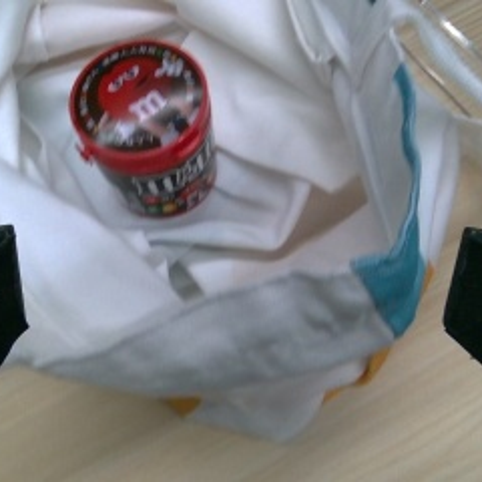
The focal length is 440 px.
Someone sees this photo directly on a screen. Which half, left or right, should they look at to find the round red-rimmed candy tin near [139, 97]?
Left

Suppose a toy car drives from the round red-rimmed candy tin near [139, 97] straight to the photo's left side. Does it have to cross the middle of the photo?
No

